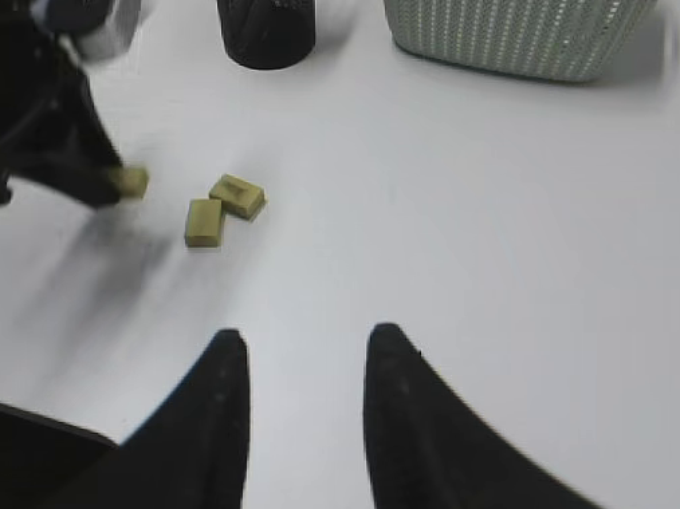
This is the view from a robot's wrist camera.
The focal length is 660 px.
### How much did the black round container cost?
Can't tell from the photo

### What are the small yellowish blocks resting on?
A white tabletop

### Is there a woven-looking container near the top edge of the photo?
Yes, there is

### What's the distance from my viewpoint to the pen holder near (266, 7)? I need it in cm.
46.6

### For this image, is the basket near (514, 15) less than 100 cm away from the camera? Reply YES or NO.
YES

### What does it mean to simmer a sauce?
Cook it gently just below boiling

